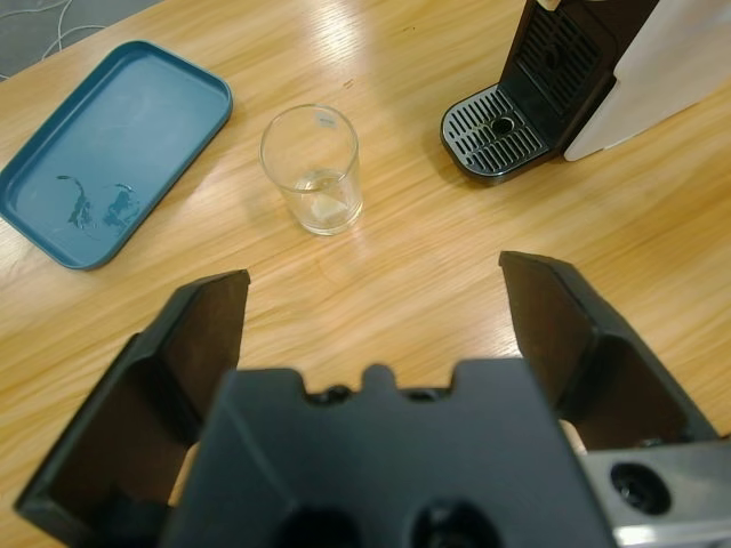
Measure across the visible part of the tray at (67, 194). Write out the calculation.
True size ≈ 24.3 cm
Edges: (33, 243), (185, 61)
Size in pixels = √((185 − 33)² + (243 − 61)²) = 237 px
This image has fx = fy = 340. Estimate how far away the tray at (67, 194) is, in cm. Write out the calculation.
Distance from the camera = focal length × true size / size in pixels = 340 × 24.3 / 237 = 34.9 cm
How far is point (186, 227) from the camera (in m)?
0.326
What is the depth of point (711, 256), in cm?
29.5
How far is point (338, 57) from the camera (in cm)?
36.4
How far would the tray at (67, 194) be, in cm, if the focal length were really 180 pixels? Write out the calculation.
Distance from the camera = focal length × true size / size in pixels = 180 × 24.3 / 237 = 18.5 cm
